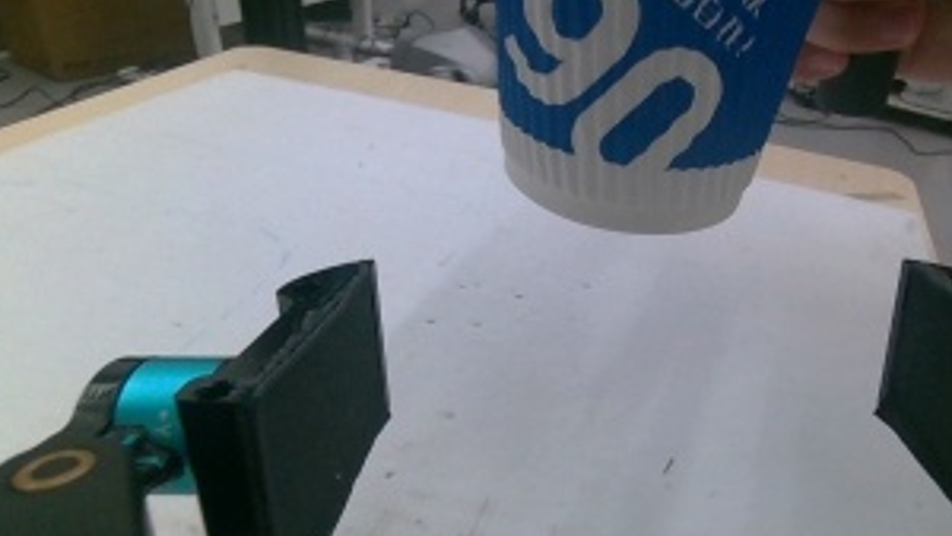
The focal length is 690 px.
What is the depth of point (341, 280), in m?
0.093
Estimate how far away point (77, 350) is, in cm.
25.7
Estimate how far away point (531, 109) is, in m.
0.128
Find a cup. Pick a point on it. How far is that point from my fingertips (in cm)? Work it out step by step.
Where the fingertips would meet: pixel (633, 340), depth ≈ 11.4 cm
Cup: pixel (661, 65), depth ≈ 11.5 cm
Forward = object depth - fingertip depth = 11.5 - 11.4 = 0.1 cm
Right of the fingertips ≈ 0.5 cm
Down from the fingertips ≈ -4.6 cm
Straight-line distance = sqrt(forward^2 + right^2 + down^2) = sqrt(0.1^2 + 0.5^2 + (-4.6)^2) = 4.6 cm
